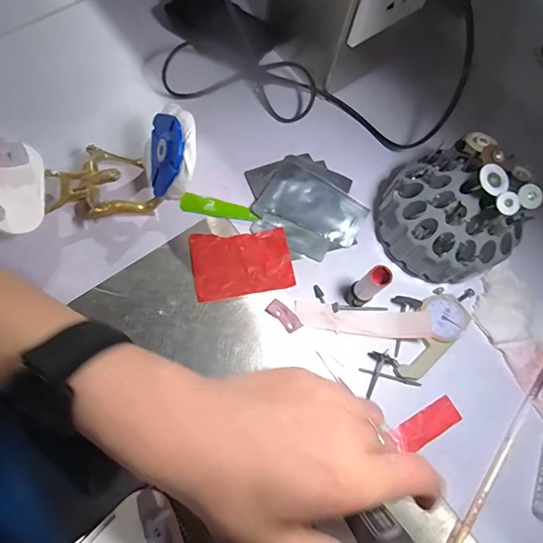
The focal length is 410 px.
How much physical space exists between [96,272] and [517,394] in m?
0.351

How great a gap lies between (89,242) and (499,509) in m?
0.379

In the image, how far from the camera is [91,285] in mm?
329

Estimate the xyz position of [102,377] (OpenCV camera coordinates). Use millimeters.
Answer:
(-88, 55, 207)

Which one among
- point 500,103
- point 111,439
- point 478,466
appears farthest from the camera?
point 500,103

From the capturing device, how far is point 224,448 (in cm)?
20.0

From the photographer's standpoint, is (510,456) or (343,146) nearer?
(510,456)

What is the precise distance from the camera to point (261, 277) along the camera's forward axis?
13.62 inches

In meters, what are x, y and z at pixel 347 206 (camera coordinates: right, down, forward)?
(0.067, -0.059, 0.379)

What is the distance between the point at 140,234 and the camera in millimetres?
346

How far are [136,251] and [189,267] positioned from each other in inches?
1.88

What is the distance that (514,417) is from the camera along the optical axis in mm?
331

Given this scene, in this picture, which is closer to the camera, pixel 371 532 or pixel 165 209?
pixel 371 532

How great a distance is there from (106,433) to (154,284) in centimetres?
15.4

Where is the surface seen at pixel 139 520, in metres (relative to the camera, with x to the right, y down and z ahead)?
(-0.085, 0.159, 0.260)

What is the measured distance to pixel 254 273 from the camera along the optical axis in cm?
34.7

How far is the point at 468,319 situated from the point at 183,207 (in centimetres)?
25.7

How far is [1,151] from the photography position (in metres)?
0.300

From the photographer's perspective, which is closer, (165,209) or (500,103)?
(165,209)

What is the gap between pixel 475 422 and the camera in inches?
12.96

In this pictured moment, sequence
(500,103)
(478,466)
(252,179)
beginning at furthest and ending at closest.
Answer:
(500,103)
(252,179)
(478,466)

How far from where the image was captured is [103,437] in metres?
0.197

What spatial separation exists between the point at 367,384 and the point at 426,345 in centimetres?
5.8
